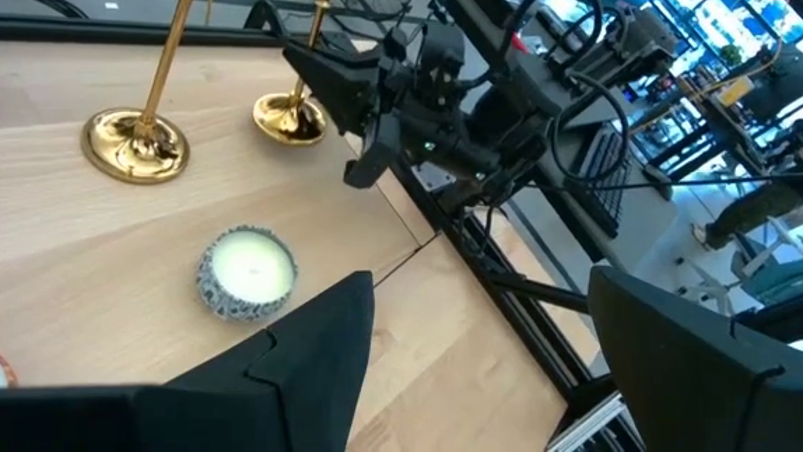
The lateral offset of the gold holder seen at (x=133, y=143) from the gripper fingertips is 22.4 cm to the left.
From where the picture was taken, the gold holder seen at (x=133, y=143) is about 31.5 cm away.
